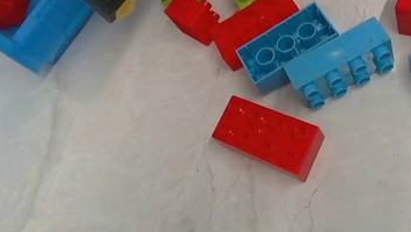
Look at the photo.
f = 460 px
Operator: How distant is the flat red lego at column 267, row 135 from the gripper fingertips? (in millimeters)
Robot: 191
